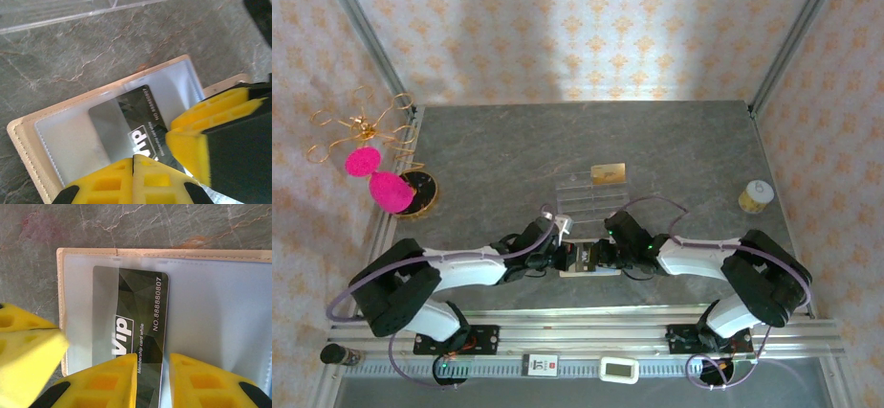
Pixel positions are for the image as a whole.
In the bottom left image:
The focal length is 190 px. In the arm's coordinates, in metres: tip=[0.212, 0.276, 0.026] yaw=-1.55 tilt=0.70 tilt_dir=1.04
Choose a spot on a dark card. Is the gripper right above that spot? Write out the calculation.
Dark card: at (142, 308)
Where the gripper would land: (160, 358)
Error right in the picture ≈ -0.011 m
Error up in the picture ≈ 0.026 m
Picture right, in the arm's axes = (cos(yaw), sin(yaw)) = (cos(-1.55), sin(-1.55)) = (0.021, -1.000)
Picture up, in the arm's axes = (-sin(yaw), cos(yaw)) = (1.000, 0.021)
Move = error right * picture right + error up * picture up = -0.011 * (0.021, -1.000) + 0.026 * (1.000, 0.021) = (0.026, 0.012) m
Target = tip + move = (0.212, 0.276) + (0.026, 0.012) = (0.238, 0.288) m
Length of the move = sqrt(0.026^2 + 0.012^2) = 0.029 m
Lined up (within 0.02 m)? 0.029 >= 0.02, so no
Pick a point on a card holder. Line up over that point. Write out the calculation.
Card holder: at (227, 313)
Where the gripper would land: (160, 358)
Error right in the picture ≈ 0.032 m
Error up in the picture ≈ 0.028 m
Picture right, in the arm's axes = (cos(yaw), sin(yaw)) = (cos(-1.55), sin(-1.55)) = (0.021, -1.000)
Picture up, in the arm's axes = (-sin(yaw), cos(yaw)) = (1.000, 0.021)
Move = error right * picture right + error up * picture up = 0.032 * (0.021, -1.000) + 0.028 * (1.000, 0.021) = (0.029, -0.031) m
Target = tip + move = (0.212, 0.276) + (0.029, -0.031) = (0.241, 0.245) m
Length of the move = sqrt(0.029^2 + (-0.031)^2) = 0.042 m
Lined up already (within 0.02 m)? 0.042 >= 0.02, so no
